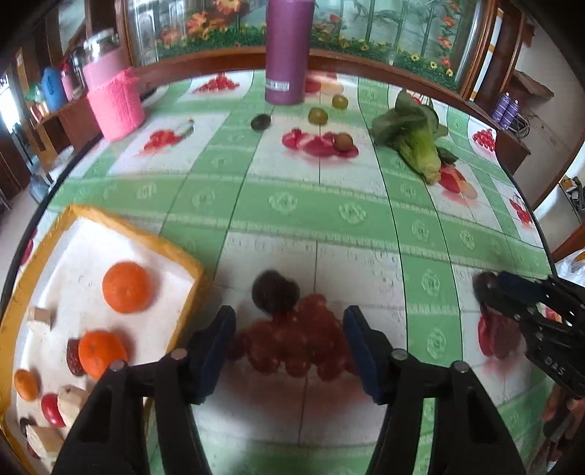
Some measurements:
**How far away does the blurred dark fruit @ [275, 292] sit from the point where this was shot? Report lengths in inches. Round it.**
5 inches

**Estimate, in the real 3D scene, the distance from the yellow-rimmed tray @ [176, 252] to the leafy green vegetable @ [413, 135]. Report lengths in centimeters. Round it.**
26 centimeters

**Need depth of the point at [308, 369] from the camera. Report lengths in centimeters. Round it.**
12 centimeters

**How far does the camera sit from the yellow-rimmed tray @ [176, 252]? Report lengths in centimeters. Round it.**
11 centimeters

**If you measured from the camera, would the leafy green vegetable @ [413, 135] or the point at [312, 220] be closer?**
The point at [312, 220]

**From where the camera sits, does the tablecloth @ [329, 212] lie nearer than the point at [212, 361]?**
No

